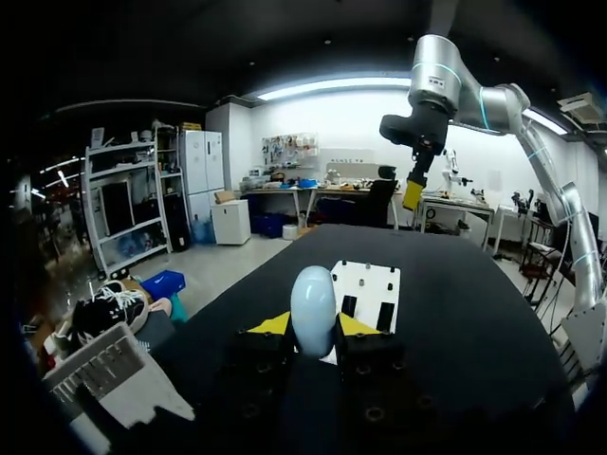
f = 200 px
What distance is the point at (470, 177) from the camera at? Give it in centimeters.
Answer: 232.3
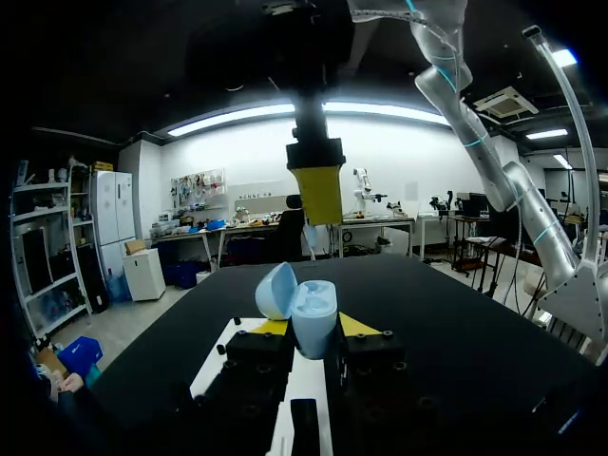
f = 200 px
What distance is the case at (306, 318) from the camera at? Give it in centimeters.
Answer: 8.5
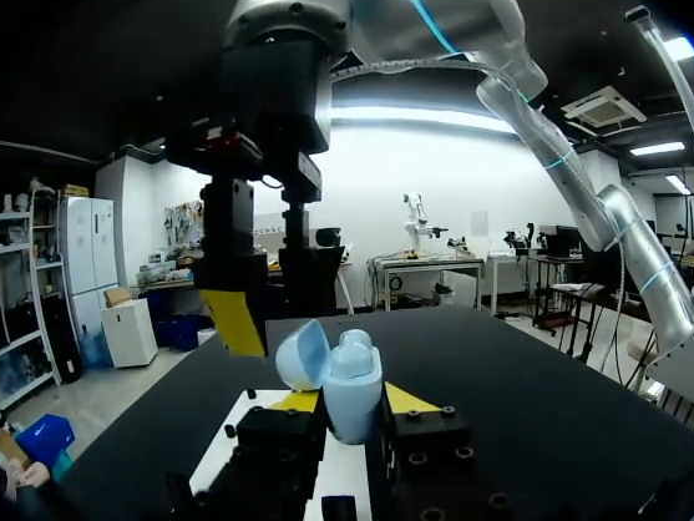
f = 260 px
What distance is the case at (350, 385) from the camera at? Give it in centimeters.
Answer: 8.7
